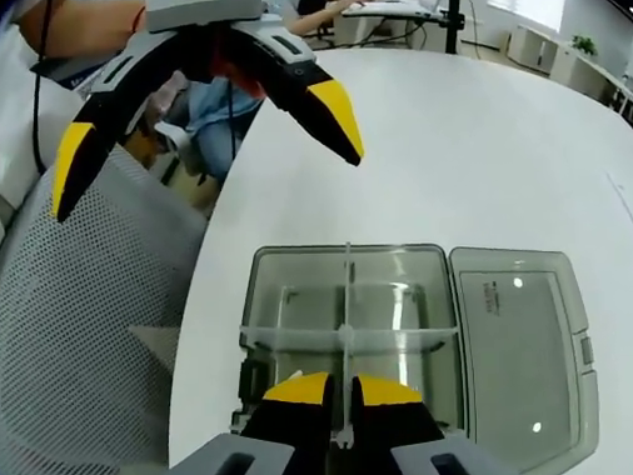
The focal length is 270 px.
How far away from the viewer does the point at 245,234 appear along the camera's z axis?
23.3cm

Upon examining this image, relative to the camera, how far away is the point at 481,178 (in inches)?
9.22

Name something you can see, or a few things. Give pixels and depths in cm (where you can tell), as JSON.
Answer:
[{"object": "lengthwise divider", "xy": [349, 290]}, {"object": "white table", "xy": [467, 138], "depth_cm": 27.6}, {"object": "crosswise divider", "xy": [292, 329]}]

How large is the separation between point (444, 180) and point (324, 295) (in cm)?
16.5

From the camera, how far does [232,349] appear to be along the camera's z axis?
173 millimetres

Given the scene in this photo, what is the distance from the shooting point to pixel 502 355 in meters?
0.118

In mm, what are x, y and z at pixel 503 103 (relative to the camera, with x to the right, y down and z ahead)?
(319, -249, 336)

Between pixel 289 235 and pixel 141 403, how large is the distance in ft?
0.674

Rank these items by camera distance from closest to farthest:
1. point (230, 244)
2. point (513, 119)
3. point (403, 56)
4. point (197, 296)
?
1. point (197, 296)
2. point (230, 244)
3. point (513, 119)
4. point (403, 56)

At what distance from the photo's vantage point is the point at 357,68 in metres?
0.446

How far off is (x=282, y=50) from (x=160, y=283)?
21.1cm

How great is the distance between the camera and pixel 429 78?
0.397 meters

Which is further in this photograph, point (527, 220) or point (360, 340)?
point (527, 220)

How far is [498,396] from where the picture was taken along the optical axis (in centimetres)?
10.5

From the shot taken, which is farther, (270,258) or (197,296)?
(197,296)

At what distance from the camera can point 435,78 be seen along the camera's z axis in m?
0.397

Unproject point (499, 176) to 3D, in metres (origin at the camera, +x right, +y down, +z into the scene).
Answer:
(0.197, -0.071, 0.233)

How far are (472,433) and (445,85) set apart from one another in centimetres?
49.6
